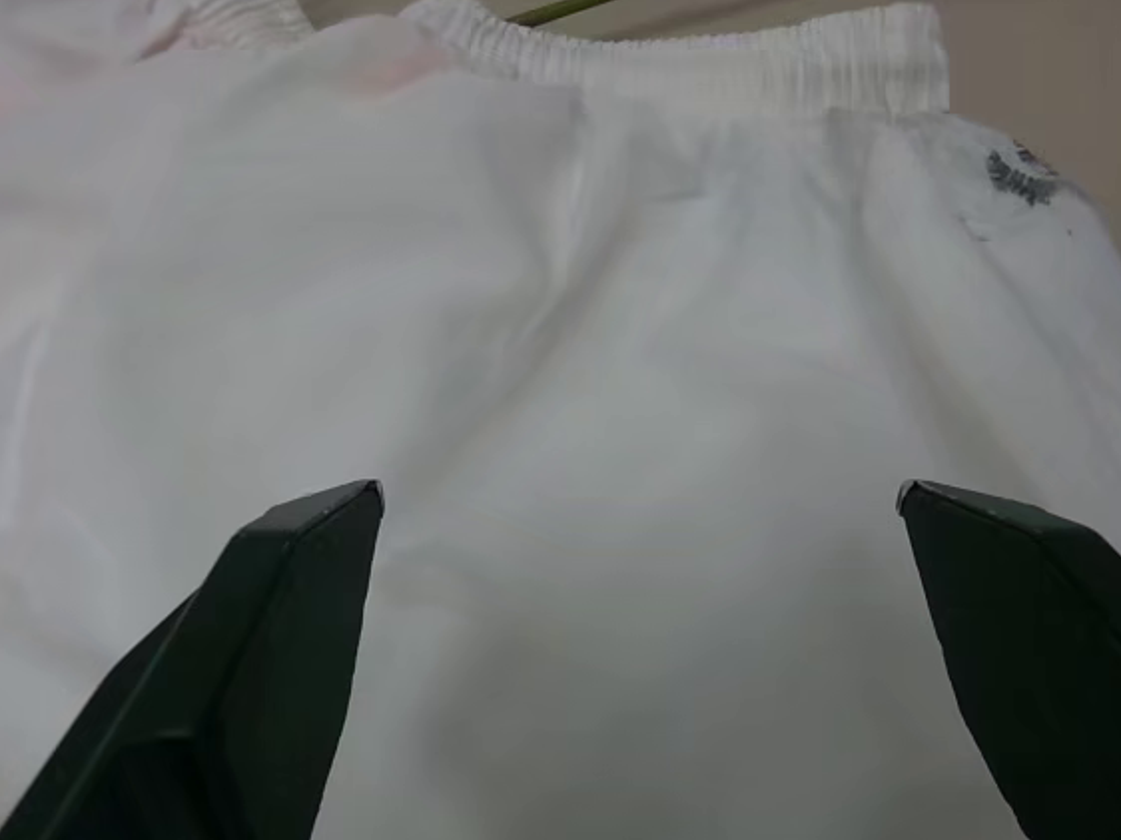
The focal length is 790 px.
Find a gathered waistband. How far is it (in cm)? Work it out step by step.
Location: (878, 60)
Opposite edges: (458, 49), (947, 61)
Apparent span = √((947 - 458)² + (61 - 49)²) = 489 px
True span ≈ 12.7 cm
Depth = focal length · true span / apparent span = 790 · 12.7 / 489 = 20.5 cm
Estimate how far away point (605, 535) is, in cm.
13.4
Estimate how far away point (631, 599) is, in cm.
12.5
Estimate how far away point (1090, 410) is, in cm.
14.3
